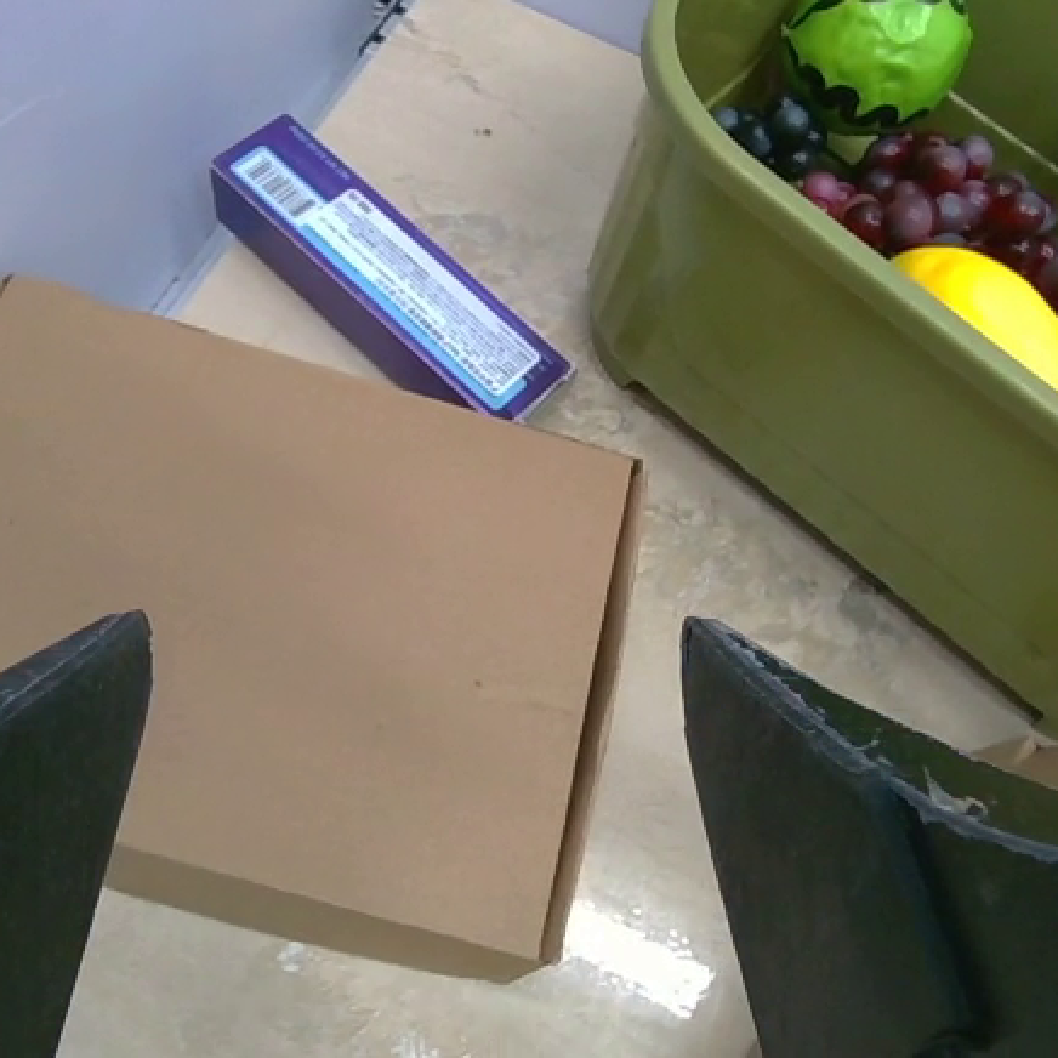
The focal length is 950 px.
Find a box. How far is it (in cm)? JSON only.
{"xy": [382, 578], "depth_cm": 33.1}
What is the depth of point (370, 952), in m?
0.325
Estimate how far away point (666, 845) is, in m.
0.368
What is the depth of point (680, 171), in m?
0.329
